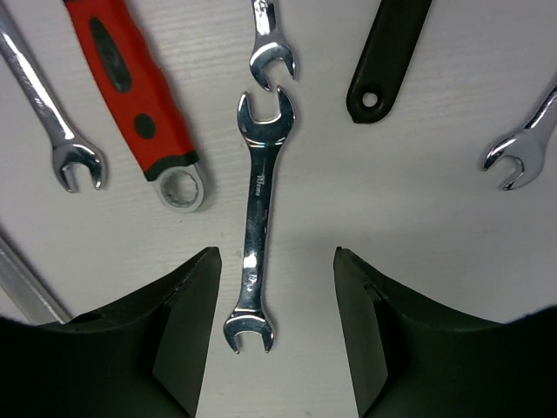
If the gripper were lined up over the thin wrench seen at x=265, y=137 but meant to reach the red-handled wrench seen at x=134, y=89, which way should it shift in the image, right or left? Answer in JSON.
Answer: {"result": "left"}
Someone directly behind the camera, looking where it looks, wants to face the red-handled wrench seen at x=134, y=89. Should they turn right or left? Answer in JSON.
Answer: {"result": "left"}
